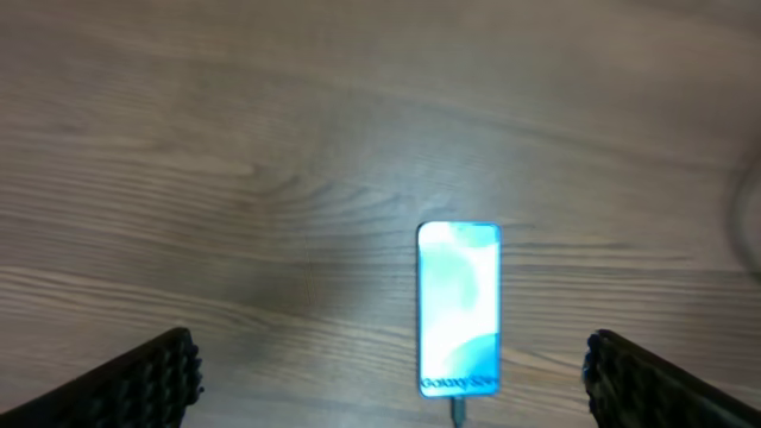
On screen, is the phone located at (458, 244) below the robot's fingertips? No
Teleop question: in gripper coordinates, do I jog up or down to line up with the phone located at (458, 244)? Down
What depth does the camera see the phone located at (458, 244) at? 0.353 meters
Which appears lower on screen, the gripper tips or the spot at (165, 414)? The spot at (165, 414)
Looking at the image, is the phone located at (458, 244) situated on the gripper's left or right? Right
